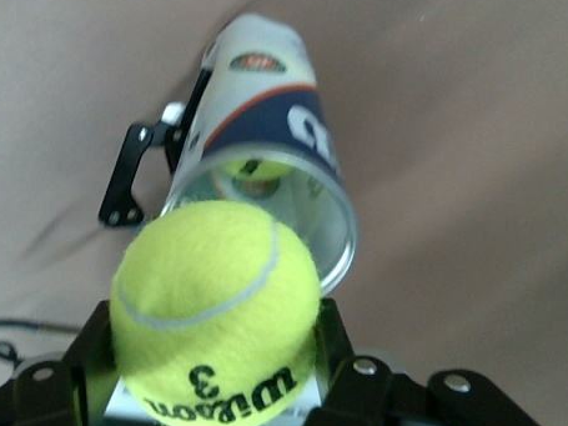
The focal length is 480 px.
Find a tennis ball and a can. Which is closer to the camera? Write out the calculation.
Tennis ball: at (216, 285), depth ≈ 12.0 cm
Can: at (259, 148), depth ≈ 16.6 cm
Comparison: 12.0 < 16.6
Answer: tennis ball
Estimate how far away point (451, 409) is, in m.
0.10
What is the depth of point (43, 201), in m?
0.42
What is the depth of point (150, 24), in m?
0.35
